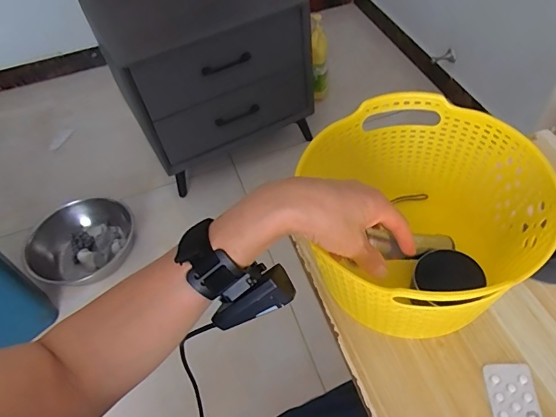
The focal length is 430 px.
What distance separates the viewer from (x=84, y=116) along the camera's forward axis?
1.55 meters

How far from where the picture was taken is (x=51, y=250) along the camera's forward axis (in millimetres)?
1153

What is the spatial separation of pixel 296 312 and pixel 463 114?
57.2 centimetres

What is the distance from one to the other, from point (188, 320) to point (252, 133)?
91.7 centimetres

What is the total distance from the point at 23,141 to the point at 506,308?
1.57 metres

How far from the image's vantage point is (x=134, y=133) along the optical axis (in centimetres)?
148.0

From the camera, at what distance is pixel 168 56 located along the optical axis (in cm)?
95.4

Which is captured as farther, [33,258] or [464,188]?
[33,258]

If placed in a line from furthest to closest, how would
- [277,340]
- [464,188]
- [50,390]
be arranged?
1. [277,340]
2. [464,188]
3. [50,390]

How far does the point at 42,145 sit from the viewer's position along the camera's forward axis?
1.49 m

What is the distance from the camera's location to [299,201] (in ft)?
1.03

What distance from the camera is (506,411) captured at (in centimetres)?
36.6

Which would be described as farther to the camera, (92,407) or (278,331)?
(278,331)

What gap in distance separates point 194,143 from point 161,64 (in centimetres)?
24.0

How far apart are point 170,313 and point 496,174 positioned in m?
0.36

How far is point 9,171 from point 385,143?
4.422 ft

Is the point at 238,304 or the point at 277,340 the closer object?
the point at 238,304

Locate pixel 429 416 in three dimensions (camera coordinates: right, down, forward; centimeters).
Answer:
(14.0, 19.1, 37.4)

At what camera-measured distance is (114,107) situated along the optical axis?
5.137ft

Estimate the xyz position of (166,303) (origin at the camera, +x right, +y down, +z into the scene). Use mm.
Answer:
(-83, 72, 326)

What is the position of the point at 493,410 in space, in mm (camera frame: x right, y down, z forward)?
(198, 184, 368)

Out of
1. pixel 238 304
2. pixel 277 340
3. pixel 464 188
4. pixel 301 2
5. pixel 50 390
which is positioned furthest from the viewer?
pixel 301 2

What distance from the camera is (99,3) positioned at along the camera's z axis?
1054mm
